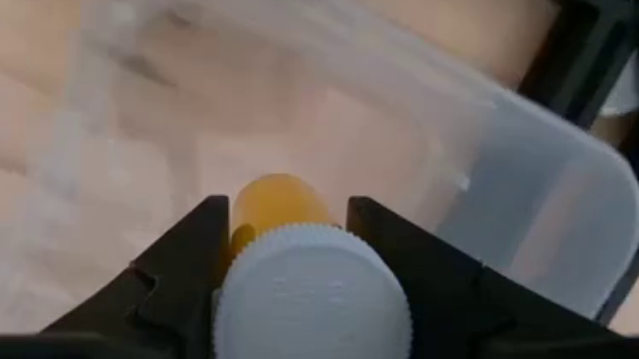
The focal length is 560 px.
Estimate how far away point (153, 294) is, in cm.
6.6
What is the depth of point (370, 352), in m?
0.07
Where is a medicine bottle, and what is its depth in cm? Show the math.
Location: (310, 308)
Opposite edges: (215, 300), (407, 300)
Apparent size = 407 - 215 = 192 px
Real size: about 2.5 cm
Depth = focal length * real size / apparent size = 560 * 2.5 / 192 = 7.3 cm
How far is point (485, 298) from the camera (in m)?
0.07
